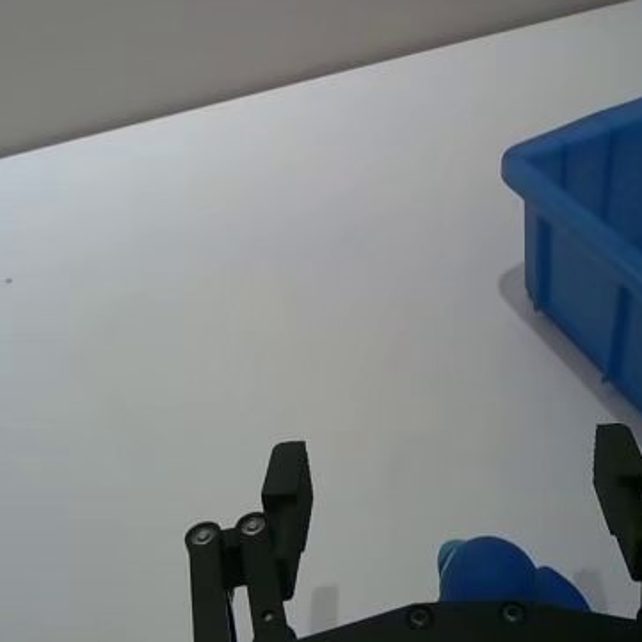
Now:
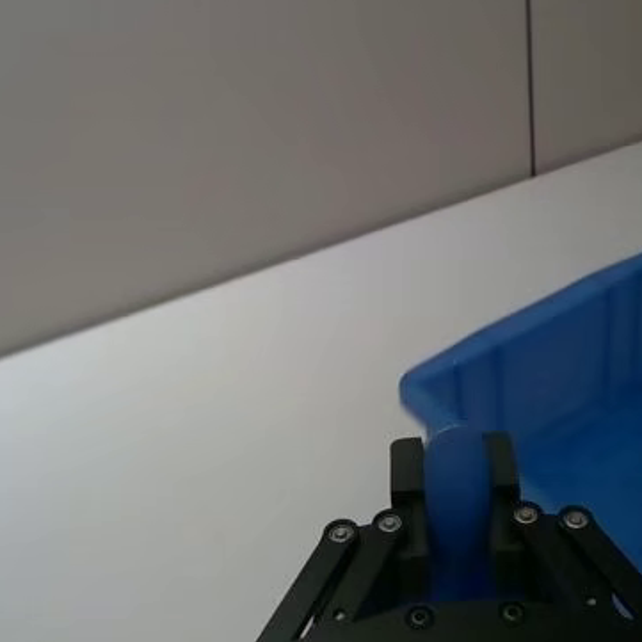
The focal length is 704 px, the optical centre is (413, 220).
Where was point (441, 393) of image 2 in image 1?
[546, 170]
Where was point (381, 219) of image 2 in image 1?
[480, 27]
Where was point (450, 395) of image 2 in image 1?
[557, 177]
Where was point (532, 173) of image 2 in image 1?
out of view
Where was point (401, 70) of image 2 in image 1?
out of view
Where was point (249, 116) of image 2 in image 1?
out of view
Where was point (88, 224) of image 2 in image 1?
[177, 2]
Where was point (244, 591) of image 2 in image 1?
[328, 355]
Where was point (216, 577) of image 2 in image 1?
[300, 340]
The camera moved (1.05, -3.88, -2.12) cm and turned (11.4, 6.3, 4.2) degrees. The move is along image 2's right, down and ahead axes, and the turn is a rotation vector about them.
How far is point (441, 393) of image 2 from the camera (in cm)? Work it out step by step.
Same point in image 1: (546, 170)
Lens distortion: small
With the camera's turn undone = (546, 170) rotated by (-11.4, -6.3, -4.2) degrees = (469, 304)
Parallax in y = 304 - 393 = -89 px
Pixels from centre = 304 - 220 = 84 px
Depth = (focal length · move down - pixels from centre · move ahead) / parallax = (704 · (-3.88) - 84 · (-2.12)) / (-89) = (-2731.52 - (-178.08)) / (-89) = -2553.44 / (-89) = 28.7 cm
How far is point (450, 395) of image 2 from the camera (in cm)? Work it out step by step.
Same point in image 1: (557, 177)
Lens distortion: small
With the camera's turn undone = (557, 177) rotated by (-11.4, -6.3, -4.2) degrees = (480, 310)
Parallax in y = 310 - 395 = -85 px
Pixels from centre = 310 - 220 = 90 px
Depth = (focal length · move down - pixels from centre · move ahead) / parallax = (704 · (-3.88) - 90 · (-2.12)) / (-85) = (-2731.52 - (-190.8)) / (-85) = -2540.72 / (-85) = 29.9 cm
